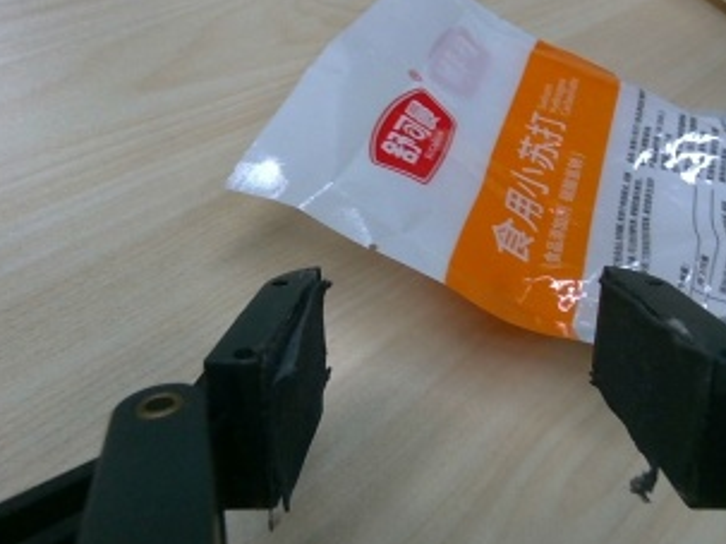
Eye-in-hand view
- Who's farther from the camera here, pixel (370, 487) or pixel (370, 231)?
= pixel (370, 231)
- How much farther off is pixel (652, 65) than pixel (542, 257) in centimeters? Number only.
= 10.1
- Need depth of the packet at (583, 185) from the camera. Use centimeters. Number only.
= 16.1
